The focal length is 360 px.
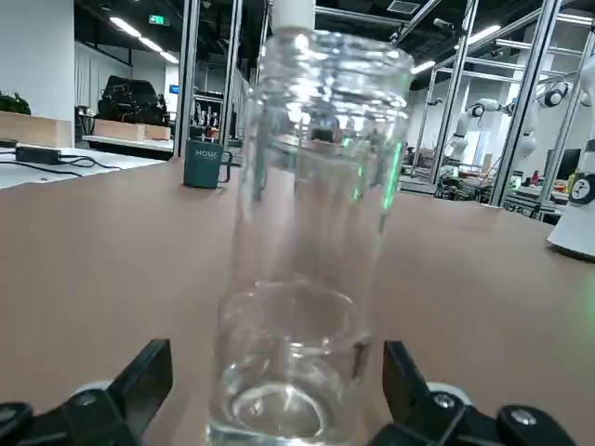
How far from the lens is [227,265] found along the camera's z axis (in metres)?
0.368

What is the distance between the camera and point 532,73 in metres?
1.266

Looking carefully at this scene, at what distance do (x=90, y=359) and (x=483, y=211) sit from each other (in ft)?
3.803

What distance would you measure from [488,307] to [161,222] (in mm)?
407

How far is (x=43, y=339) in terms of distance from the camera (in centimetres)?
20.8

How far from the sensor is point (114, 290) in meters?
0.279

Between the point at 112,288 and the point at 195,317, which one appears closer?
the point at 195,317

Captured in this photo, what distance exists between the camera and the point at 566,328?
1.084 ft

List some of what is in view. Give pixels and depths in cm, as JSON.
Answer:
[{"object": "bottle", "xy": [295, 268], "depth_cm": 16.1}]

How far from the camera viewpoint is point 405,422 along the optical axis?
9.8cm

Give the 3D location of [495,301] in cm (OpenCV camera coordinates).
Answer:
(20.6, 7.7, 37.5)

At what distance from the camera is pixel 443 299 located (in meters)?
0.360

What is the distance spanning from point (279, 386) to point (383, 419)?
0.059m

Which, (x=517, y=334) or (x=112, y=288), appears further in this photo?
(x=517, y=334)

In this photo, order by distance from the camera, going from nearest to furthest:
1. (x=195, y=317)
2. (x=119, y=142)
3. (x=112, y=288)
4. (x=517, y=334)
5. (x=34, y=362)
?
(x=34, y=362) → (x=195, y=317) → (x=112, y=288) → (x=517, y=334) → (x=119, y=142)

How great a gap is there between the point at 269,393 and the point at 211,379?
0.043 metres

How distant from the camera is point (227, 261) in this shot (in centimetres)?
37.7

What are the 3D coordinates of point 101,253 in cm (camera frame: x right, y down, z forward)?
(-19.3, 2.4, 35.0)
